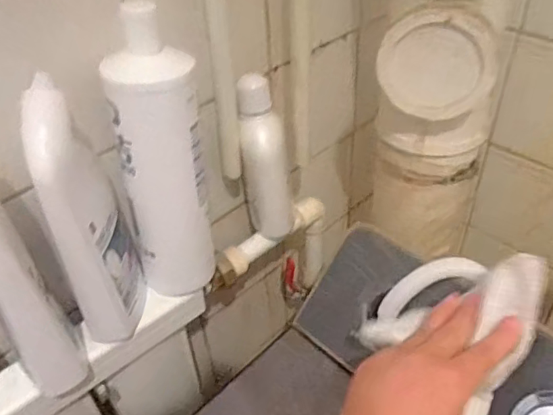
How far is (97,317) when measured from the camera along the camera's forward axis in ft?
1.486

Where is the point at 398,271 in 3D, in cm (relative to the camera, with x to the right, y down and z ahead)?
(11.8, 6.1, 49.4)

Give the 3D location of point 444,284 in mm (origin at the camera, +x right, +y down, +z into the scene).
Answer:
(153, 70, 465)

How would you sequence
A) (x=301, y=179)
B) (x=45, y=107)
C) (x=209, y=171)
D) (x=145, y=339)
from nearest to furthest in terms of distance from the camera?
(x=45, y=107) → (x=145, y=339) → (x=209, y=171) → (x=301, y=179)

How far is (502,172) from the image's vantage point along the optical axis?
2.327 feet

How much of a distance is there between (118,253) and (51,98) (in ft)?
0.508

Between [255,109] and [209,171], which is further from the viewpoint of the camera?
[209,171]

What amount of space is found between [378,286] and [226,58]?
0.866ft

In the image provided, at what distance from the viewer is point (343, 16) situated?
626 millimetres

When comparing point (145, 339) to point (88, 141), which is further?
point (145, 339)

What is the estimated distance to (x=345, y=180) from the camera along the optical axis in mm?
817

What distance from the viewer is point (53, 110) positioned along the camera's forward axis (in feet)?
1.171

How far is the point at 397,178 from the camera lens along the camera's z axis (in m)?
0.577

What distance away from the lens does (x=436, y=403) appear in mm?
324

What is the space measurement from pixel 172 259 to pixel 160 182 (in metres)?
0.084

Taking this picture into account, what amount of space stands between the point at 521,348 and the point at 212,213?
361 millimetres

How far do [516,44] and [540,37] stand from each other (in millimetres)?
30

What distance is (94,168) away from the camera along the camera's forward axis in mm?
435

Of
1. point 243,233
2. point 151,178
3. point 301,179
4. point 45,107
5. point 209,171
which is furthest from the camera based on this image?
point 301,179

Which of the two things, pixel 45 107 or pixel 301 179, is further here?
pixel 301 179

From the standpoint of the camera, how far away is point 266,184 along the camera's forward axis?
54.7 cm

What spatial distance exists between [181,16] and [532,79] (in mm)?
433

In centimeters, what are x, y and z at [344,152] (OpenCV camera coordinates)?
(10.3, -8.3, 77.0)
